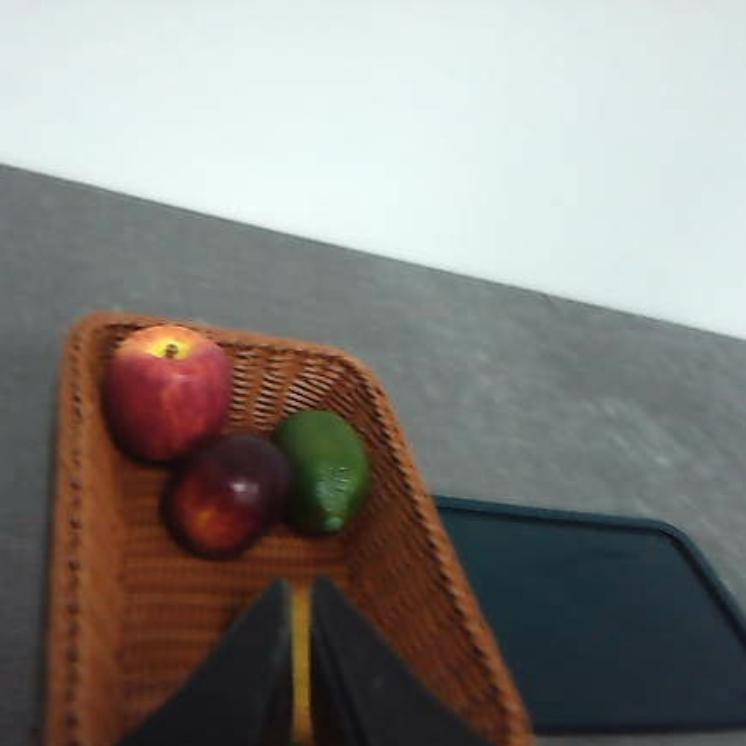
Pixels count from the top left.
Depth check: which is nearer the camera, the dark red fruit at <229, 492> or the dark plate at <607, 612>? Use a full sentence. Of the dark plate at <607, 612> and the dark red fruit at <229, 492>, the one nearer the lens is the dark red fruit.
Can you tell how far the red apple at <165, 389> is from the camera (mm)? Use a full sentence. The distance from the camera to the red apple at <165, 389> is 404 mm.
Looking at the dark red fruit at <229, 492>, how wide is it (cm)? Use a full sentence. The estimated width of the dark red fruit at <229, 492> is 6.7 cm.
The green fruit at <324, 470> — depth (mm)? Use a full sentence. The camera is separated from the green fruit at <324, 470> by 418 mm.
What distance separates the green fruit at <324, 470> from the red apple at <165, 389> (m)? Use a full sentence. As the crow flies, the green fruit at <324, 470> to the red apple at <165, 389> is 0.094 m.
